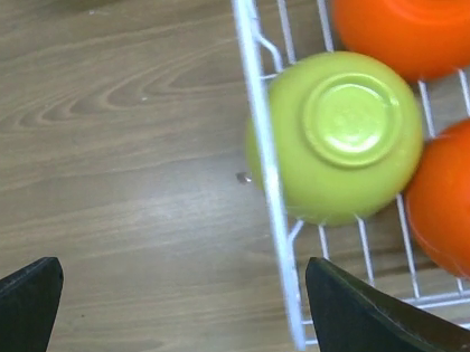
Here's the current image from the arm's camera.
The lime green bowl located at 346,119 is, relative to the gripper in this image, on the right.
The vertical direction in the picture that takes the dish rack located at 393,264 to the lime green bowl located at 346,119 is up.
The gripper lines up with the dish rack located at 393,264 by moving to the right.
